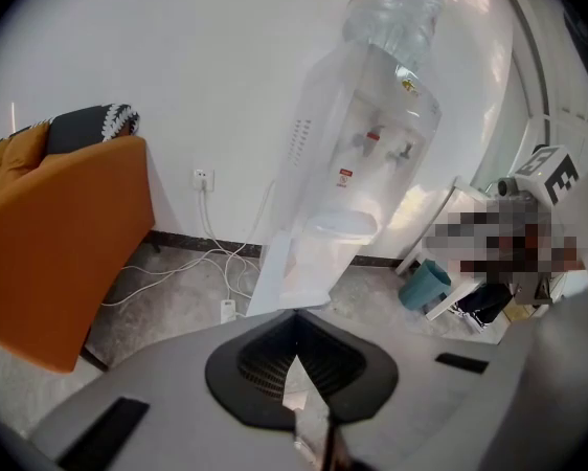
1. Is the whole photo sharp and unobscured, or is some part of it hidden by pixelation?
A patch on the right side is hidden by pixelation.
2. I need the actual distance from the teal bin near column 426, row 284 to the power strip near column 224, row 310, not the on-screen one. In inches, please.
approximately 40.6 inches
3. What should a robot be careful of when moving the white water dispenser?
Keep it upright to avoid spills
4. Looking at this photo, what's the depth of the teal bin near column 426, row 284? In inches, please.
approximately 28.4 inches
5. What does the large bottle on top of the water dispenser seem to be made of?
Clear plastic
